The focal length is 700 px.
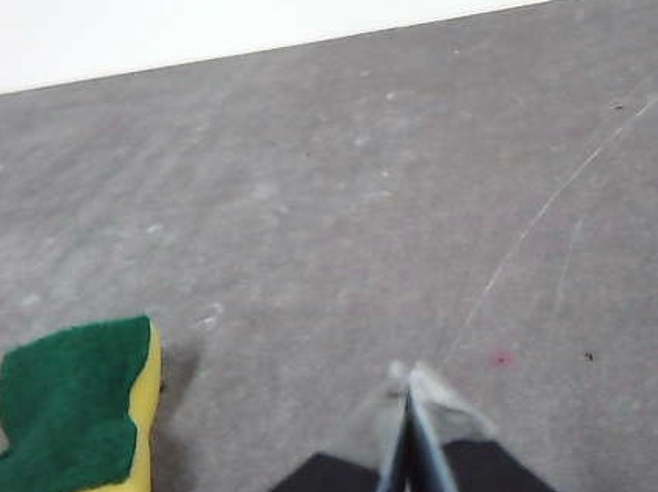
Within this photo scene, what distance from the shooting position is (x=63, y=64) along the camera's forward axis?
85.0 centimetres

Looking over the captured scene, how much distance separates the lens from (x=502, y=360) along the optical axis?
0.984 ft

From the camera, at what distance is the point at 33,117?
0.76m

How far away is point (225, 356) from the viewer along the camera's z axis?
1.148ft

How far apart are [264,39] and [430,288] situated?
523 mm

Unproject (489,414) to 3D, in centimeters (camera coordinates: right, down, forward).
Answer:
(6.4, 6.8, 27.7)

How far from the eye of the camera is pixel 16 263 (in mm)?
490

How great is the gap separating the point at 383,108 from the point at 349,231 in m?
0.19

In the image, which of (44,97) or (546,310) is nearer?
(546,310)

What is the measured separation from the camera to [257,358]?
0.34 m

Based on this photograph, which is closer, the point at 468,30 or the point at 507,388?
the point at 507,388

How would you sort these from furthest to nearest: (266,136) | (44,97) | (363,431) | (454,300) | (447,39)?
(44,97) > (447,39) > (266,136) > (454,300) > (363,431)

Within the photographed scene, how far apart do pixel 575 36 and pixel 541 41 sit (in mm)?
30

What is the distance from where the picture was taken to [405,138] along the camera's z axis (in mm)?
516

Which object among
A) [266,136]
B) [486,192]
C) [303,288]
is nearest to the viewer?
[303,288]

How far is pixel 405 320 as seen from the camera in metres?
0.34

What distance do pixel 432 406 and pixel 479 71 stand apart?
1.727ft

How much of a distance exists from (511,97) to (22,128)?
0.48m

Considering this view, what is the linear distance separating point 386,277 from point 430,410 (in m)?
0.27

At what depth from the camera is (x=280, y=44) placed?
79.5 centimetres

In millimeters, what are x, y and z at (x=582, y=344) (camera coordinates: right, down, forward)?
(109, 43, 295)

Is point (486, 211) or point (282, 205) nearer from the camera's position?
point (486, 211)

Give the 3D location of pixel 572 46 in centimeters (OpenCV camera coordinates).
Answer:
(21.1, -17.4, 59.5)
